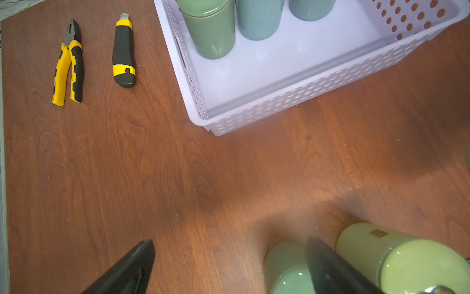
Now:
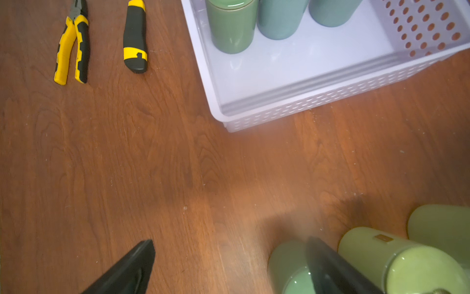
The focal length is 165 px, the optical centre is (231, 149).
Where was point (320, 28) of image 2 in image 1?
[302, 23]
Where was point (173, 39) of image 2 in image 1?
[159, 51]
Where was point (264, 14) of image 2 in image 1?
[242, 16]
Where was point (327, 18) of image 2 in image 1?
[309, 12]
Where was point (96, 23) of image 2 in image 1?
[89, 46]
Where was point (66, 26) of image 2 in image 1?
[61, 52]
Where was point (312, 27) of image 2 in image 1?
[295, 23]
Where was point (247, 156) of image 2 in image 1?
[236, 159]
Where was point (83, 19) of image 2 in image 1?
[76, 43]
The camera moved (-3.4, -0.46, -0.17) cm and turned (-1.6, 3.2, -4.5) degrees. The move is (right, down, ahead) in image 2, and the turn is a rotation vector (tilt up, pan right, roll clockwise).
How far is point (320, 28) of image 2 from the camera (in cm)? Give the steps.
Same point in image 1: (302, 23)
Lens distortion: small, but non-square pixels can throw off triangulation
Depth by eye ~ 29.5 cm
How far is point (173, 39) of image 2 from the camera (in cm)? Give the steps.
Same point in image 1: (159, 51)
Lens distortion: small, but non-square pixels can throw off triangulation
Depth by eye ~ 30.9 cm
